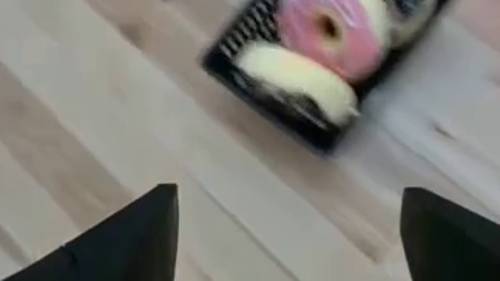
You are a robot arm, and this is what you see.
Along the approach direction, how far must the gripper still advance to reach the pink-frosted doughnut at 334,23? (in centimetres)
25.3
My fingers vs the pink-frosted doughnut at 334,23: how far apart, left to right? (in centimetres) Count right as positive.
+5.1
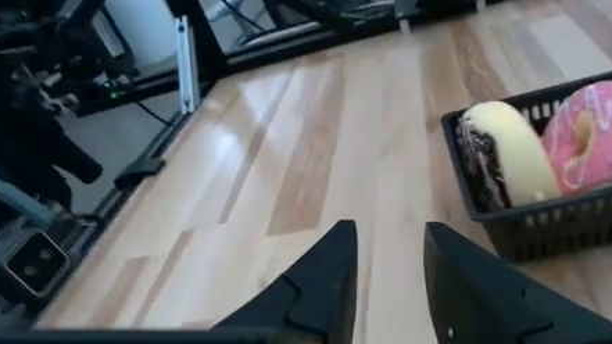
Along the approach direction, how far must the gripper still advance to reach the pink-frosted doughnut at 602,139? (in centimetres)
13.2
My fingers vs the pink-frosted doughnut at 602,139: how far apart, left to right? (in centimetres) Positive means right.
+12.4
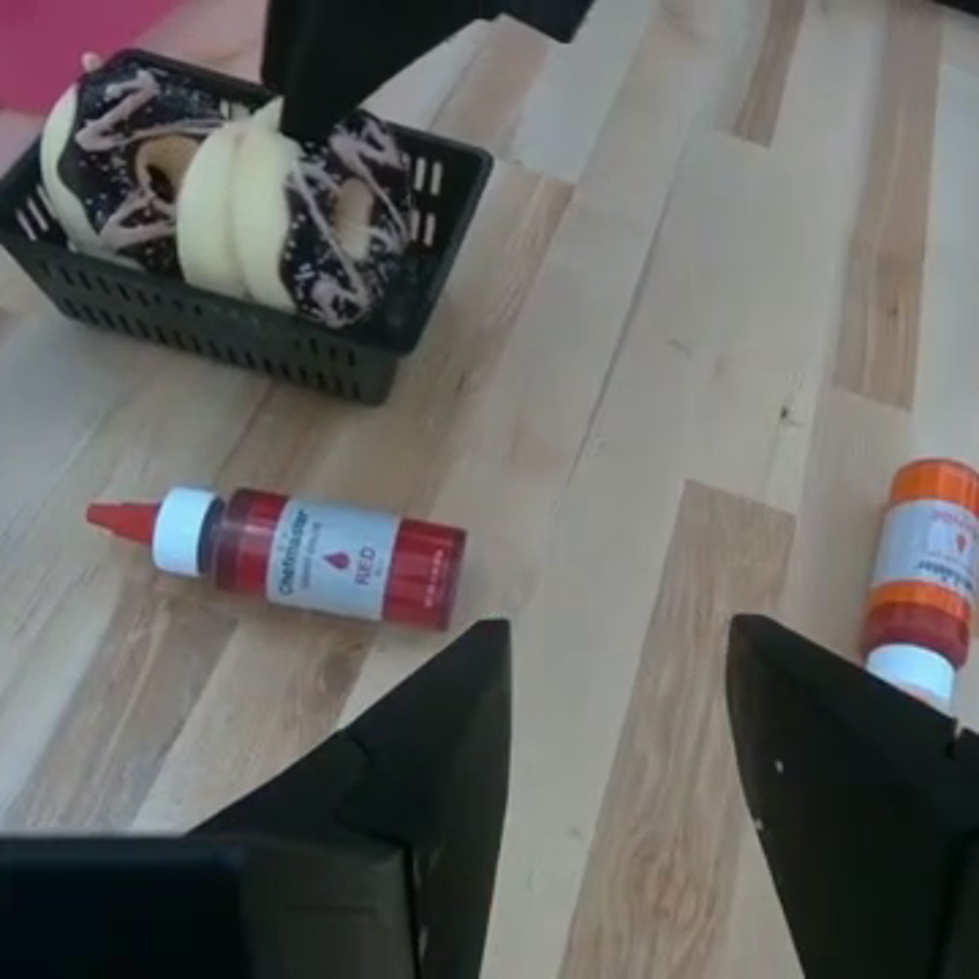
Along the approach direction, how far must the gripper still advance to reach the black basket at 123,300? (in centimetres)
21.7
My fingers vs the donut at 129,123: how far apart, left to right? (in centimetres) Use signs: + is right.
-16.0
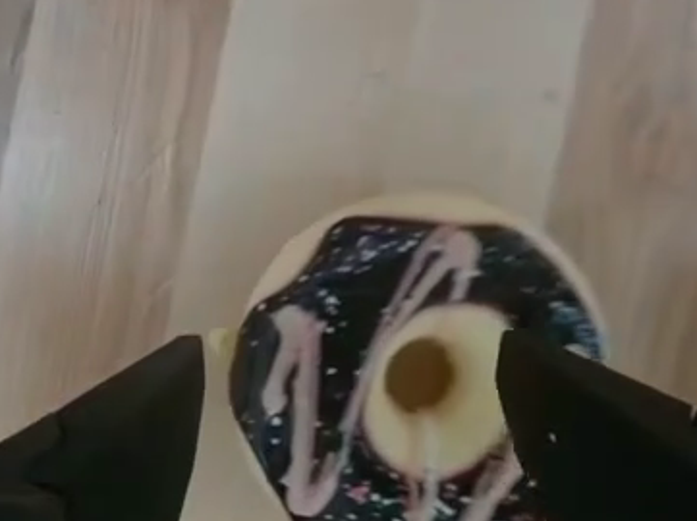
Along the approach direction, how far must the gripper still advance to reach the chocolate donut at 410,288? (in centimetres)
1.9
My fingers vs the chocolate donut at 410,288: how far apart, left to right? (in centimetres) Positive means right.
+1.2
